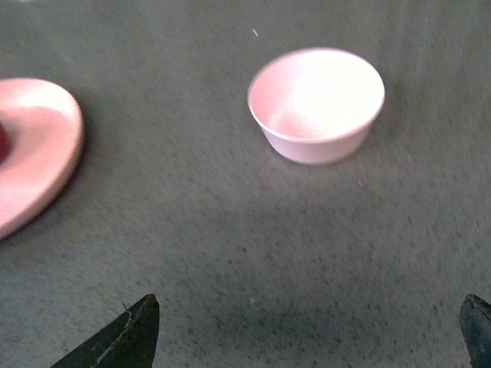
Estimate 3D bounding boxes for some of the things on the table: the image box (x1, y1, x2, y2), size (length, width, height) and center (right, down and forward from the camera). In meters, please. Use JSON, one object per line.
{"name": "pink bowl", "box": [248, 48, 385, 165], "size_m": [0.120, 0.115, 0.042], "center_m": [0.066, -0.073, 0.351]}

